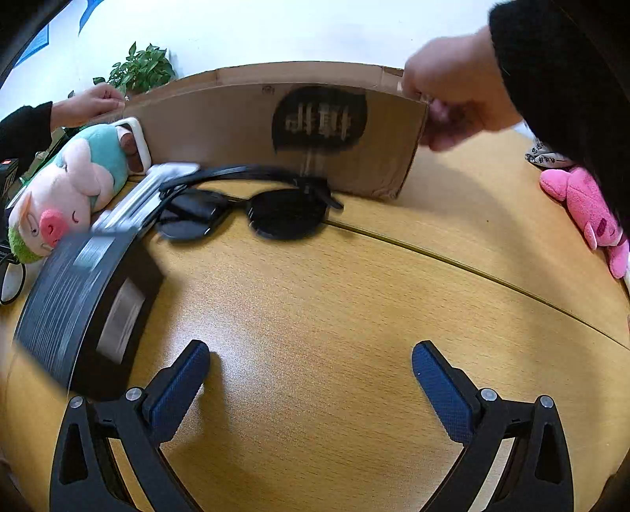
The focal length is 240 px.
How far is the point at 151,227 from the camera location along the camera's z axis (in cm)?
17.4

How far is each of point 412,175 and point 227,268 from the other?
20.2cm

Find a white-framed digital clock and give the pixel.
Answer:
(135, 141)

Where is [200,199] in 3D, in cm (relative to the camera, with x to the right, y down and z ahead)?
(-8.8, -5.7, 17.2)

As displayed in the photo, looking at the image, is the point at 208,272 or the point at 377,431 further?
the point at 208,272

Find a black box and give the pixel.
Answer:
(79, 299)

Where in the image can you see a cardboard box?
(243, 122)

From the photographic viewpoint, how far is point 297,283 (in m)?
0.149

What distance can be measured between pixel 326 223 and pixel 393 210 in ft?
0.197

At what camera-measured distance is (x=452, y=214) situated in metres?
0.191

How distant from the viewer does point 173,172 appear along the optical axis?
0.198 m

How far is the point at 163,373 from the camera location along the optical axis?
0.078 m

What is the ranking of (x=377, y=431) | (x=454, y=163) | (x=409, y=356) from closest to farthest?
(x=377, y=431), (x=409, y=356), (x=454, y=163)

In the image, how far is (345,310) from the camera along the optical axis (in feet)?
0.455

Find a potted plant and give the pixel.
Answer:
(141, 70)

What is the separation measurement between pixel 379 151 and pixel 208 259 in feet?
0.474

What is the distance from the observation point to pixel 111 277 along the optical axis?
0.095 meters

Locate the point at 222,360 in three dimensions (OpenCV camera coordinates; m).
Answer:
(-0.049, 0.048, 0.120)

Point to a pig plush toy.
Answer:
(75,184)

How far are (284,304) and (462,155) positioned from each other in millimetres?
326

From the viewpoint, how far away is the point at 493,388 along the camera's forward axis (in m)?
0.104

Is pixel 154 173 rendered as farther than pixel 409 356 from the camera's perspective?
Yes

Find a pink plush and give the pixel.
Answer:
(591,213)
